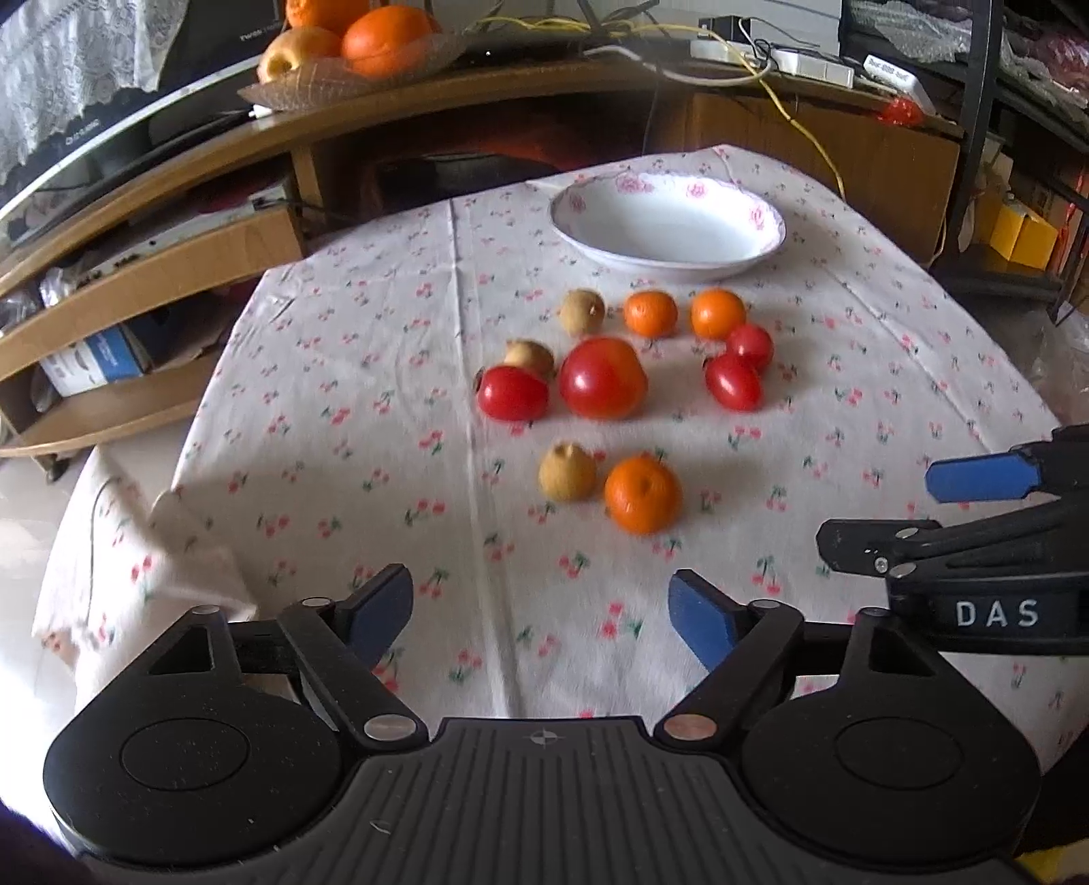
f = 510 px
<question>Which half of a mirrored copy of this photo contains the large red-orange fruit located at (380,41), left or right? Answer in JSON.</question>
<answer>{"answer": "right"}</answer>
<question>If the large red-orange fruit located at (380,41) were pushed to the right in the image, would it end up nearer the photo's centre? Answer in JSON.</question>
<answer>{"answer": "yes"}</answer>
